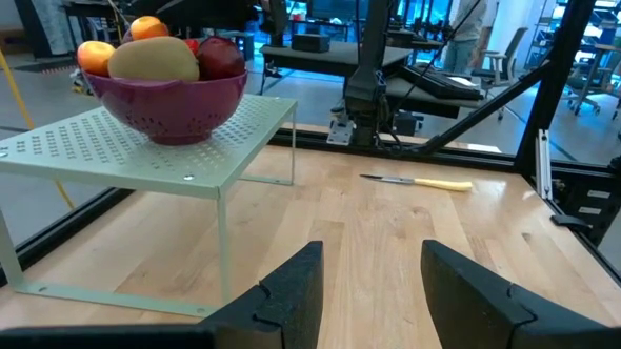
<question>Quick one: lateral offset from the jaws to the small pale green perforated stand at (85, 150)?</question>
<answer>253 mm to the left.</answer>
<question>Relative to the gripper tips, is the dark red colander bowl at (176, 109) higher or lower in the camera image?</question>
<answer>Higher.</answer>
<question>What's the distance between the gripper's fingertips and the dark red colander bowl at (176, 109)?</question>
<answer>259 mm.</answer>
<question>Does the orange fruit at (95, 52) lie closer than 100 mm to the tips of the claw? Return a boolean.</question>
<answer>False</answer>
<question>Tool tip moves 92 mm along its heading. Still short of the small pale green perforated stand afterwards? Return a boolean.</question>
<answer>True</answer>
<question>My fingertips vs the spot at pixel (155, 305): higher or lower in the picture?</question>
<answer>Higher.</answer>
